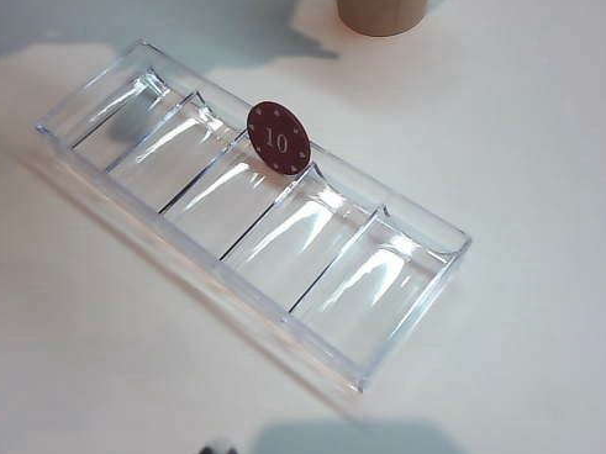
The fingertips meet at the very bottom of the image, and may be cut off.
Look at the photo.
**Question:** How far is the red chip beyond where the jaws currently end, along the gripper axis (centimeters)? Return JSON.
**Answer:** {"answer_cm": 18.8}

**Question:** How far is the tray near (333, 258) beyond where the jaws currently end, along the gripper axis (centimeters)? Return JSON.
**Answer:** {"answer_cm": 15.2}

**Question:** Check whether the end effector's approach axis comes within 4.3cm of the tray. Return JSON.
**Answer:** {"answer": false}

**Question:** Give the lateral move that would center the gripper on the red chip. In centimeters, please. Return JSON. Positive means right.
**Answer:** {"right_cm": 0.8}

